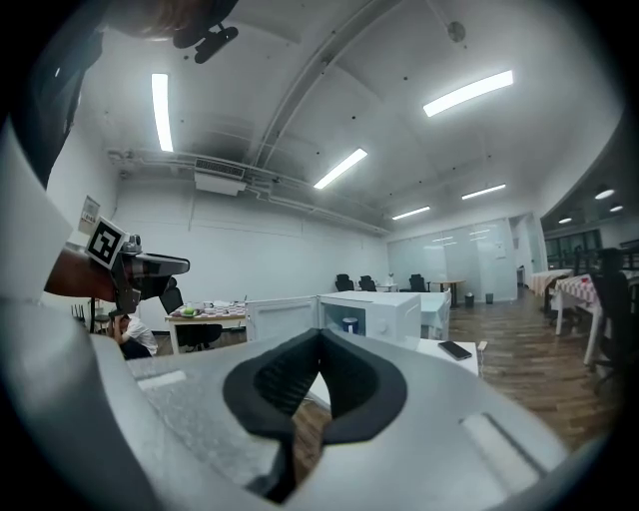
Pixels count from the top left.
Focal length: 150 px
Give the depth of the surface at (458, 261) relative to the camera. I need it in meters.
I'd say 3.943m.
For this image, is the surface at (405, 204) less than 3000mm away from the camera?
Nope
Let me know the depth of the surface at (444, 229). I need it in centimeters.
434.3cm from the camera.
